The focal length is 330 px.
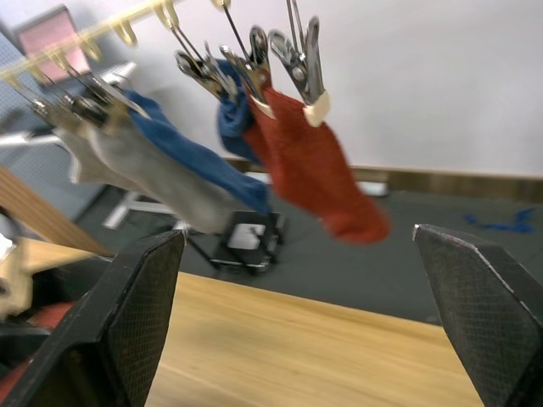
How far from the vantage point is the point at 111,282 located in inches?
2.69

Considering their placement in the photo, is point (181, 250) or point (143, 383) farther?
point (181, 250)

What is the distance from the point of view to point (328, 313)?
0.310 meters

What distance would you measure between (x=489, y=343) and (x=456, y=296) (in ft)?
0.045

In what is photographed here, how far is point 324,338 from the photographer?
298mm

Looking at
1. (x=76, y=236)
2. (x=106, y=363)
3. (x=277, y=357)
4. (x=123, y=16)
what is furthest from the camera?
(x=76, y=236)

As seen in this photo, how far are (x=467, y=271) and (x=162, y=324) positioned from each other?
0.248ft

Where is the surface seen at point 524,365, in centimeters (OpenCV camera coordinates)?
(4.7, 3.1, 6.1)

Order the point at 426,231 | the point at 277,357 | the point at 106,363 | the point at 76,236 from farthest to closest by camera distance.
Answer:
the point at 76,236 → the point at 277,357 → the point at 426,231 → the point at 106,363

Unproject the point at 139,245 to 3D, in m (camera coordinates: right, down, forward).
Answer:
(-0.033, 0.011, 0.082)

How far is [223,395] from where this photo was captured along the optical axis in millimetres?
300

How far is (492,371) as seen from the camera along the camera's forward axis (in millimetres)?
68

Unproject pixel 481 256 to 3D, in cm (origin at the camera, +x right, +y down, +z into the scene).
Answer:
(4.7, 1.2, 7.4)

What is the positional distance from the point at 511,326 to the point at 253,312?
0.301m

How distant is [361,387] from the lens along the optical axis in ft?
0.859

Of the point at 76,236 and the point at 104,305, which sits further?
the point at 76,236

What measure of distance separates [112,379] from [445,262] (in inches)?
3.21

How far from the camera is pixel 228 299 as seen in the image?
365 mm

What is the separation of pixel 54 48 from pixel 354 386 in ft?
1.138

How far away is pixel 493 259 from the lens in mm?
72

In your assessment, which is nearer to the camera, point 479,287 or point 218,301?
point 479,287

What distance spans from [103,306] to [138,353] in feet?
0.047

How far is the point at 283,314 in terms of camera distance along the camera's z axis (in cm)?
32.8
